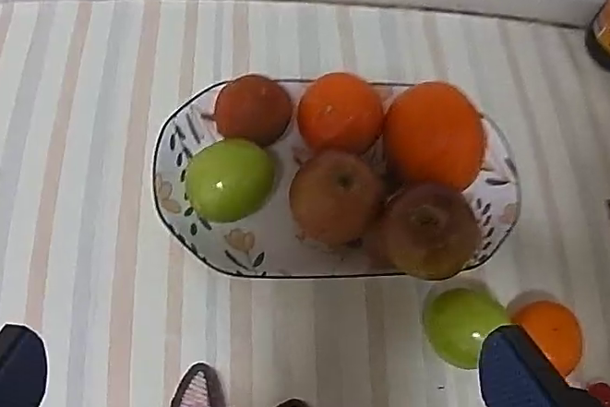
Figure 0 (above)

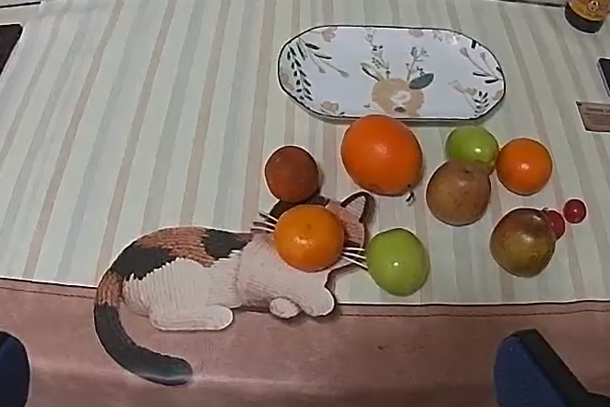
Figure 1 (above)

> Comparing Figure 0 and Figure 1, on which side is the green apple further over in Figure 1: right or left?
right
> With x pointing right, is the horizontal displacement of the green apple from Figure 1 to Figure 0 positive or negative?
negative
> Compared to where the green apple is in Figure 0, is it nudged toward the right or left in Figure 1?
right
